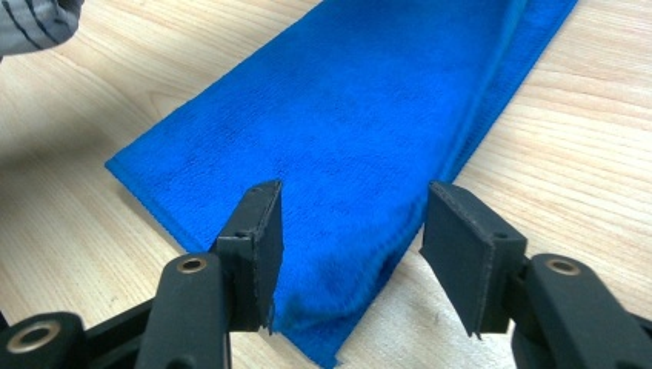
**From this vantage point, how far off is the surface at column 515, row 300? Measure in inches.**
2.6 in

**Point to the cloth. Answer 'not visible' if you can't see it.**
column 346, row 114

